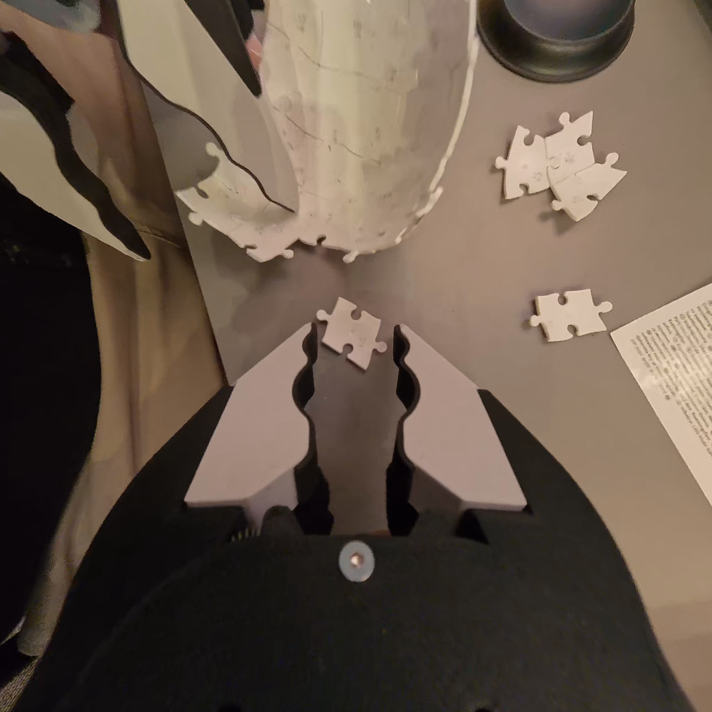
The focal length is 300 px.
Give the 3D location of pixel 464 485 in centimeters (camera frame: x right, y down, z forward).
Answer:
(2.4, 2.8, 6.5)

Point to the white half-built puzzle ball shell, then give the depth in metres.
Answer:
(366, 135), 0.144 metres

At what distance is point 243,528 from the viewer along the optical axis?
0.062 metres

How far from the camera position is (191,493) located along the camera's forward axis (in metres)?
0.064

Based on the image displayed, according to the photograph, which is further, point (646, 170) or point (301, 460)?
point (646, 170)

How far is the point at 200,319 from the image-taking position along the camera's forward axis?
211 millimetres

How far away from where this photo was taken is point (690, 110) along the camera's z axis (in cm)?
16.9

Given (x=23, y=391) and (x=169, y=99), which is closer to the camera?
(x=169, y=99)

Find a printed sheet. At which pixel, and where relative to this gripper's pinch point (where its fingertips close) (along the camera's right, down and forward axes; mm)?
(674, 366), offset (164, 20, 2)

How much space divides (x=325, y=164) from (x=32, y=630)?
0.296 meters

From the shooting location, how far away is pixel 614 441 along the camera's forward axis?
5.99 inches

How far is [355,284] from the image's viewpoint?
0.165 metres

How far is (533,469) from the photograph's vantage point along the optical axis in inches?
2.72

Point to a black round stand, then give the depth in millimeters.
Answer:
(554,38), 162 millimeters

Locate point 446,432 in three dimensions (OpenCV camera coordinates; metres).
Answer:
(0.024, 0.020, 0.078)

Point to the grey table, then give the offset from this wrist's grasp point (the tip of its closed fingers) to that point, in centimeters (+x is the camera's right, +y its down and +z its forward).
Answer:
(462, 269), offset (5.8, -3.2, 1.1)

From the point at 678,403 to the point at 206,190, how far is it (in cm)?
26.2

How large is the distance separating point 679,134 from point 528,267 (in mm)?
117

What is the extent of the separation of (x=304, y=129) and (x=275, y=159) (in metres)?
0.039

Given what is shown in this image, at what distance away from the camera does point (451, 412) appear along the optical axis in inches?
3.32
